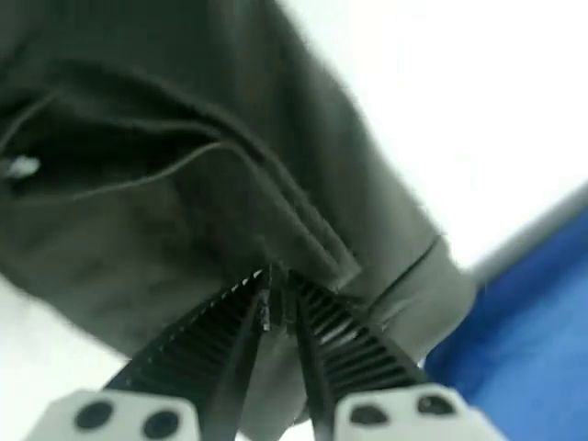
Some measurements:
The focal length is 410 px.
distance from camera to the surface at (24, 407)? 15.0 centimeters.
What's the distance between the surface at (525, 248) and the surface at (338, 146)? 9.3 centimeters.
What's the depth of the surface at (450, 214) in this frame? 16.0 centimeters.
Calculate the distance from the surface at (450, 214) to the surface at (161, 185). 10.6 centimeters.
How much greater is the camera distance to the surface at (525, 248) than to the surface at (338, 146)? 3.6 centimeters.
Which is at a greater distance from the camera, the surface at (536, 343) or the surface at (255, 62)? The surface at (536, 343).
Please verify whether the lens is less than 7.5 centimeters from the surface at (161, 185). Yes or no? No.
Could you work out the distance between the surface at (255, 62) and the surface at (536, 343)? 13.7 centimeters.
